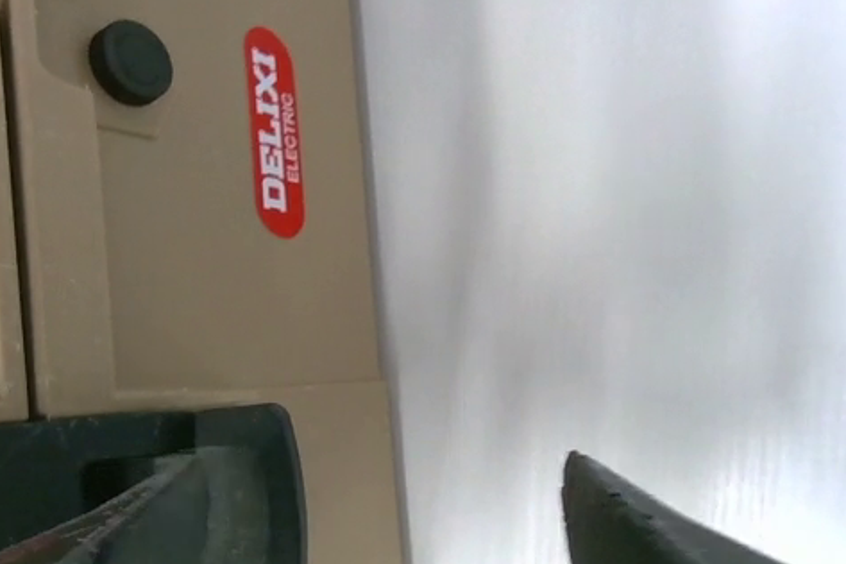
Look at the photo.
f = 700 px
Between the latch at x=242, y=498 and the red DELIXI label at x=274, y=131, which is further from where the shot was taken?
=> the red DELIXI label
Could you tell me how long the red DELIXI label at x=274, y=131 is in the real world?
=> 7.7 cm
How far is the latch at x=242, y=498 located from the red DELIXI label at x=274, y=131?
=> 16.1 cm
